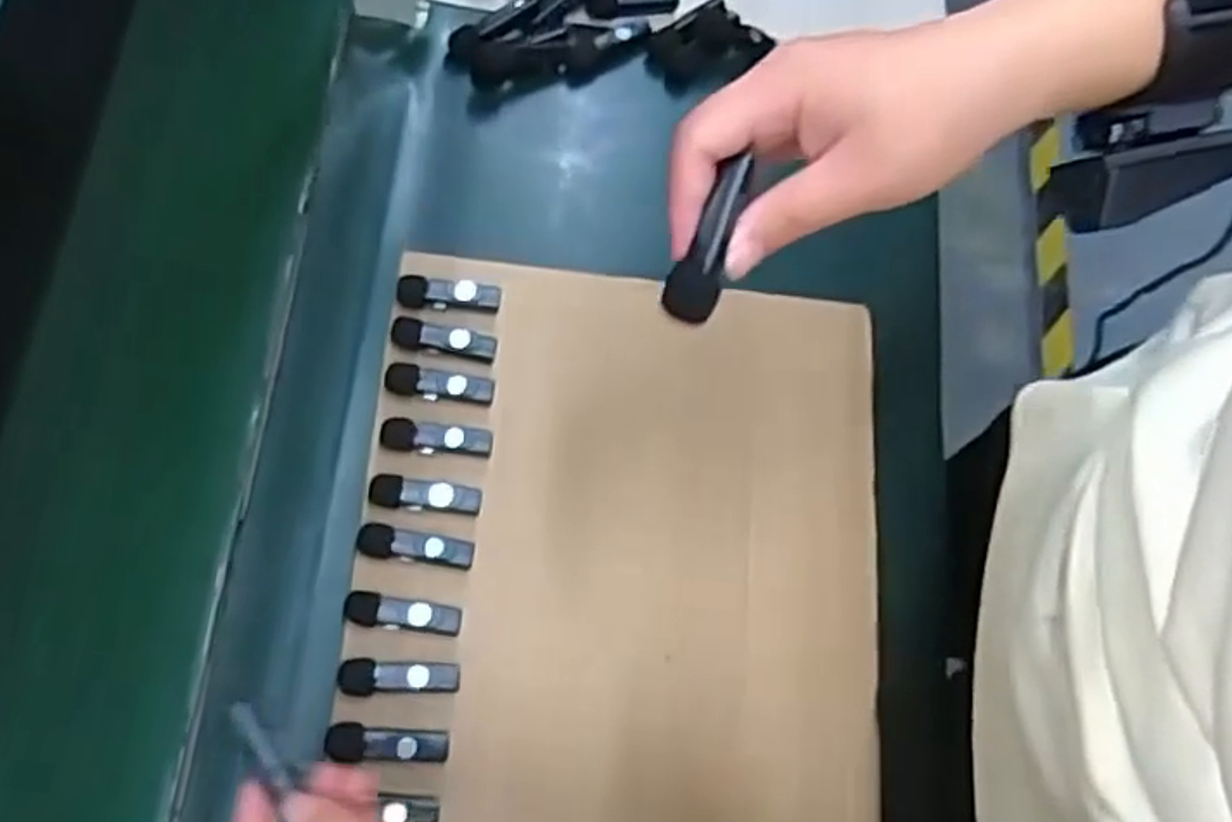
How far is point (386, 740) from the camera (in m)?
0.519
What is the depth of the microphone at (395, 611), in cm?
54.2
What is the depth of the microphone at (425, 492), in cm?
56.3
